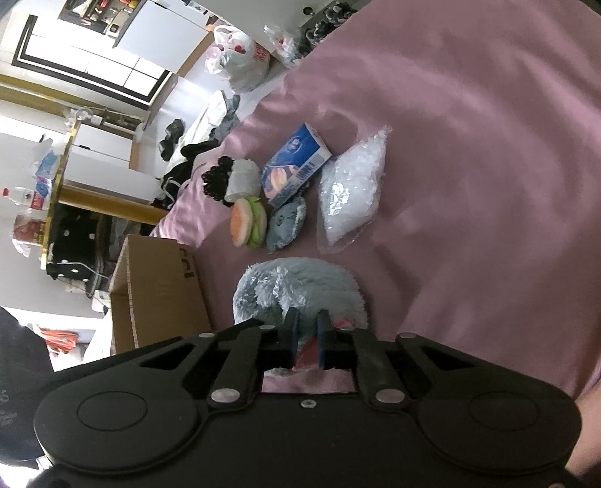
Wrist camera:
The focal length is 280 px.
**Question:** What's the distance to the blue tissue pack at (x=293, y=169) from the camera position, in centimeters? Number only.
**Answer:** 22.5

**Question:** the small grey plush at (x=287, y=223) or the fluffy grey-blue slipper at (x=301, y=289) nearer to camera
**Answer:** fluffy grey-blue slipper

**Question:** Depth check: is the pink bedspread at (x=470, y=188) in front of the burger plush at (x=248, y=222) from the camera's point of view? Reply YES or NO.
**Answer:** YES.

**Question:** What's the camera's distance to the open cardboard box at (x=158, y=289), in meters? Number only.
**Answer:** 0.271

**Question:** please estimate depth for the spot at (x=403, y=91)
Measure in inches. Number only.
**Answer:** 7.3

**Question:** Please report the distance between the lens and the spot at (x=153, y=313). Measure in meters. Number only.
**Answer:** 0.249

